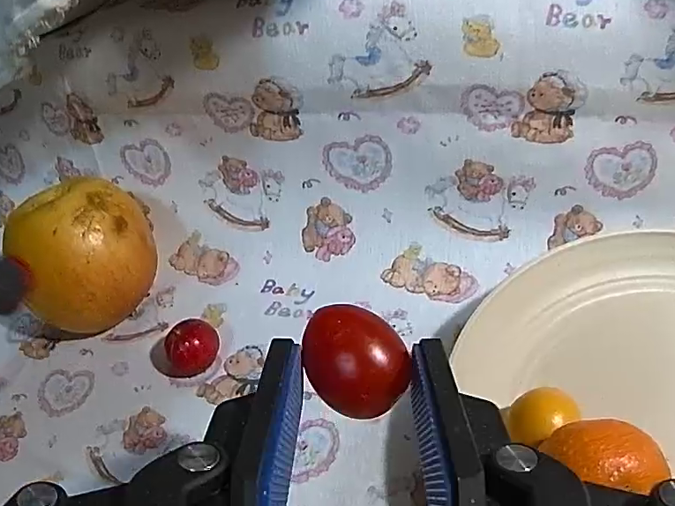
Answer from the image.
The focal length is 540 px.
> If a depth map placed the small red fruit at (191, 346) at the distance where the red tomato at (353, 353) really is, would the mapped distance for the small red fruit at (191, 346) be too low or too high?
Too low
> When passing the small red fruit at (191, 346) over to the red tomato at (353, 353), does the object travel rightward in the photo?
Yes
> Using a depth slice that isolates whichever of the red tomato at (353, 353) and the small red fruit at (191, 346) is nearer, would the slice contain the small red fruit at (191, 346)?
No
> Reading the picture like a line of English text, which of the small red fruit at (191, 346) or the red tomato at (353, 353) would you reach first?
The small red fruit
